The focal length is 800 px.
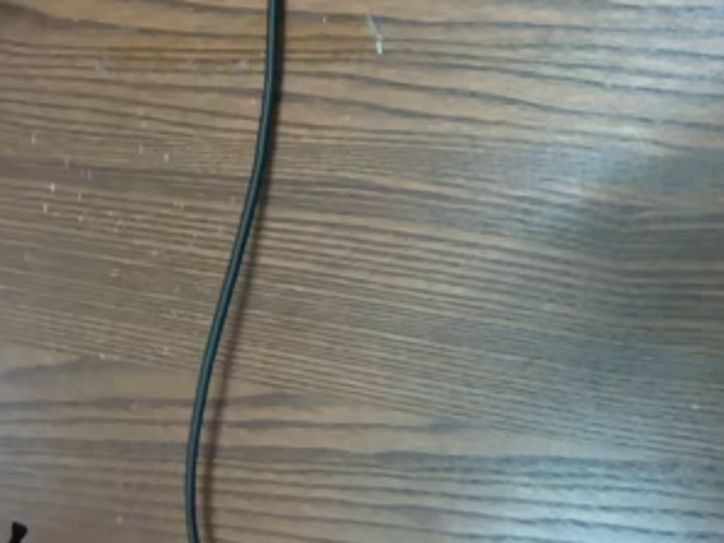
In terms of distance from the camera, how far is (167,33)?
0.327 metres

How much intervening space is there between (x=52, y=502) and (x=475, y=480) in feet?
0.740

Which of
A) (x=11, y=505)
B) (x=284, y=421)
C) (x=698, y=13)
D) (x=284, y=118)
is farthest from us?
(x=11, y=505)

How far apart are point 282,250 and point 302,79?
0.224ft

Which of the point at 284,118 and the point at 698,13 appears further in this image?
the point at 284,118

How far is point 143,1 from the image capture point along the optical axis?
0.329 m

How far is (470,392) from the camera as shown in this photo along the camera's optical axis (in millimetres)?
304

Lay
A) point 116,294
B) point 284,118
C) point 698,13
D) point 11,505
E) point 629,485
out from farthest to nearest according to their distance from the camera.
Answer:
point 11,505 → point 116,294 → point 284,118 → point 629,485 → point 698,13

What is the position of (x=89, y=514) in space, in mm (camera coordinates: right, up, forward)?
(-134, -121, 401)

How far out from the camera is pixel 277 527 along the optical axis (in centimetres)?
35.5

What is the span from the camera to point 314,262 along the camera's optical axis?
1.053ft

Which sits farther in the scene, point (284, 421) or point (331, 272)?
point (284, 421)

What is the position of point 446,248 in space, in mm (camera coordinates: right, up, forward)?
(32, 9, 296)

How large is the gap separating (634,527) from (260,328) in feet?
0.551

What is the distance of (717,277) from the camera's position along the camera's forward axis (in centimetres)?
25.9

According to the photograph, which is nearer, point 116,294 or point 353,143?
point 353,143

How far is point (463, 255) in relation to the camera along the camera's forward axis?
294 millimetres

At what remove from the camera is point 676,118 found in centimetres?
25.5

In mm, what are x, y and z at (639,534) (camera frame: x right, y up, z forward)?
(104, -98, 287)

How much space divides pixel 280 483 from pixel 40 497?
143mm

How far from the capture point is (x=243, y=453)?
354mm

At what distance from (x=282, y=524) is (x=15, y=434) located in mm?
152

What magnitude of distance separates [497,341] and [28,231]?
0.226 meters
